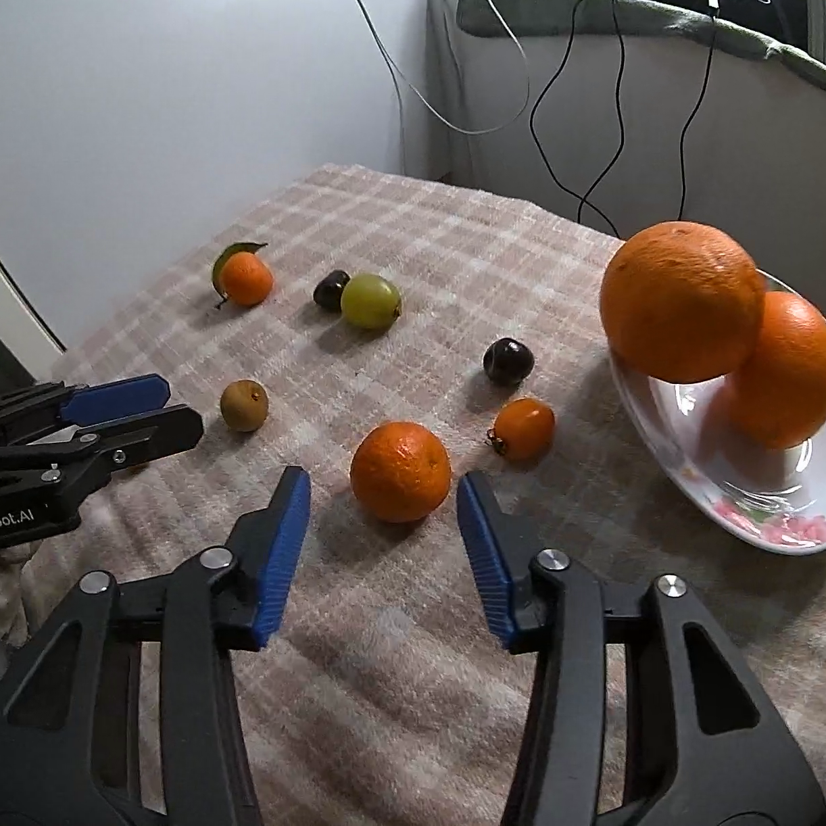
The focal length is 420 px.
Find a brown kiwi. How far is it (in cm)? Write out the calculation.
Location: (243, 403)
Endpoints: (244, 380), (244, 432)
Size in the image = 432 − 380 = 52 px
Real size ≈ 2.6 cm
Distance from the camera = focal length × real size / size in the image = 420 × 2.6 / 52 = 21.0 cm
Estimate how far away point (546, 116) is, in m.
0.44
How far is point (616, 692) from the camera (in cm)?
9.6
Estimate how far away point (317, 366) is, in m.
0.23
